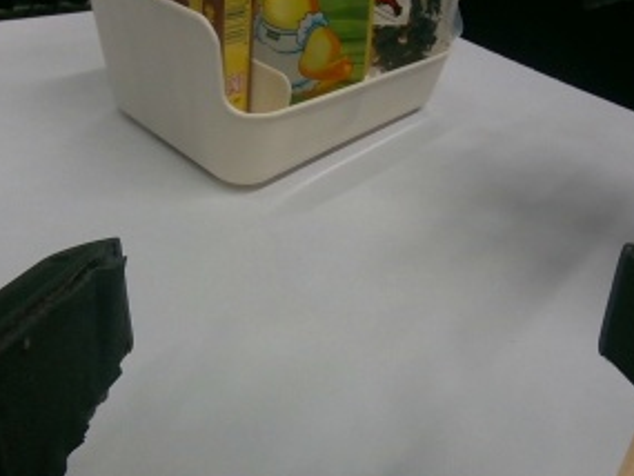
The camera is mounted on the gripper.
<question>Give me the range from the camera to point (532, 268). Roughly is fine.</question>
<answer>Approximately 10 inches.</answer>
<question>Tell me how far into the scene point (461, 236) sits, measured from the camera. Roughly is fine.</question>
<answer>Approximately 11 inches.</answer>
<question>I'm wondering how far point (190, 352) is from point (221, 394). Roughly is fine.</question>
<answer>Approximately 1 inch.</answer>
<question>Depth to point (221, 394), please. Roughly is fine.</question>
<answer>Approximately 7 inches.</answer>
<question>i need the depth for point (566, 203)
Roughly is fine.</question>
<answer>Approximately 13 inches.</answer>
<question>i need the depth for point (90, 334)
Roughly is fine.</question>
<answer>Approximately 3 inches.</answer>
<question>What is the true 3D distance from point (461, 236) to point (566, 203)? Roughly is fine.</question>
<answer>Approximately 4 inches.</answer>
